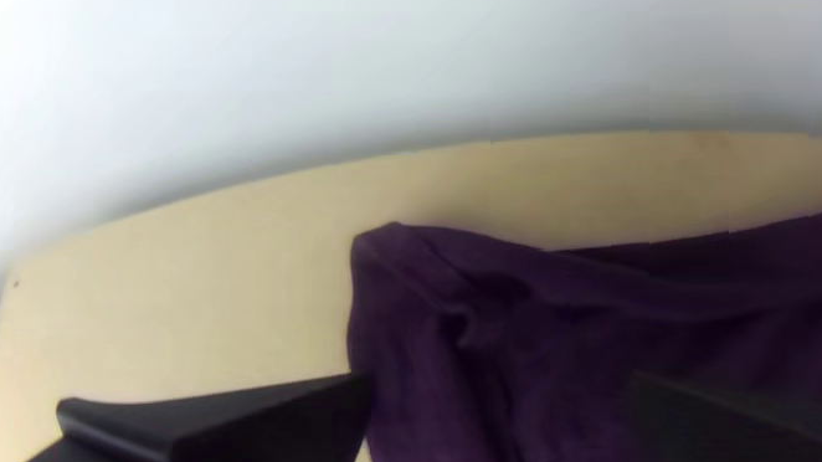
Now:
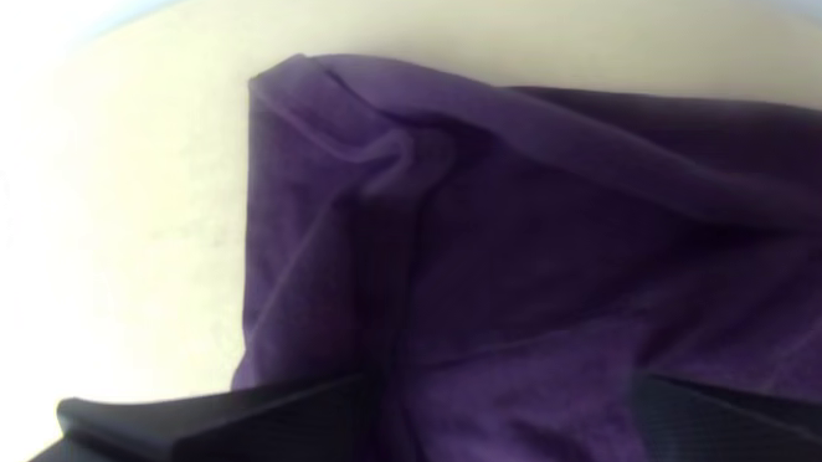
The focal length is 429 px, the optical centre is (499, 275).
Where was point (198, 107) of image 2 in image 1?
[276, 290]
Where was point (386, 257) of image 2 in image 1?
[474, 402]
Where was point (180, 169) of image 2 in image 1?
[272, 344]
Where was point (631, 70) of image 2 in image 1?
[616, 228]
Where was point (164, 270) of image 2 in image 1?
hidden
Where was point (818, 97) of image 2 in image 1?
[766, 201]
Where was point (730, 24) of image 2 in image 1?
[685, 162]
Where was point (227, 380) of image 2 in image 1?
out of view
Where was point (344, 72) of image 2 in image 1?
[413, 266]
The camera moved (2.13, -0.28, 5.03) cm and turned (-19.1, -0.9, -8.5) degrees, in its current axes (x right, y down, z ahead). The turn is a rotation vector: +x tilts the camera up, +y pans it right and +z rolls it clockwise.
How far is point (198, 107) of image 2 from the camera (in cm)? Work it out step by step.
Match in image 1: (276, 290)
Lens distortion: too large to triangulate
Estimated depth ≈ 13.7 cm
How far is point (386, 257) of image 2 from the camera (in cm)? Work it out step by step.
Match in image 1: (474, 402)
Lens distortion: small
Corrected for the turn = (474, 402) rotated by (19.1, 0.9, 8.5) degrees = (474, 252)
Parallax in x = 474 − 386 = 88 px
Pixels from centre = 474 − 499 = -25 px
Depth = (focal length × move right − pixels from centre × move ahead) / parallax = (429 × 2.13 − (-25) × 5.03) / 88 = (913.77 − (-125.75)) / 88 = 1039.52 / 88 = 11.8 cm
